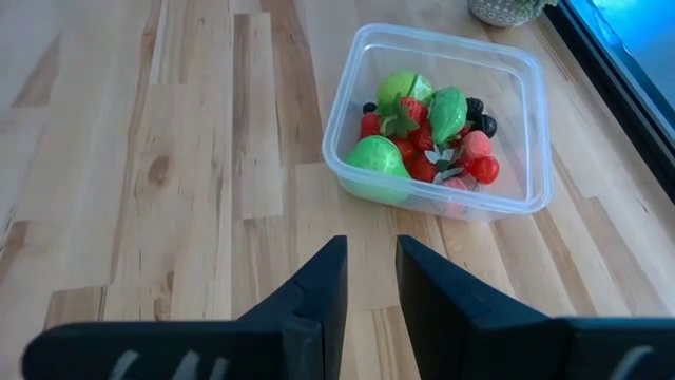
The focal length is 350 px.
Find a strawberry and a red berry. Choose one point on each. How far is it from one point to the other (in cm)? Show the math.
Strawberry: at (371, 117), depth ≈ 32.0 cm
Red berry: at (483, 169), depth ≈ 30.5 cm
Gap across the image ≈ 11.0 cm
Depth gap = 32.0 − 30.5 = 1.5 cm
Straight-line distance = √(gap across the image² + depth gap²) = √(11.0² + 1.5²) = 11.1 cm
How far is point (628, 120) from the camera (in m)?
0.371
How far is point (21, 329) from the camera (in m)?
0.235
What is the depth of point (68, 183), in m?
0.288
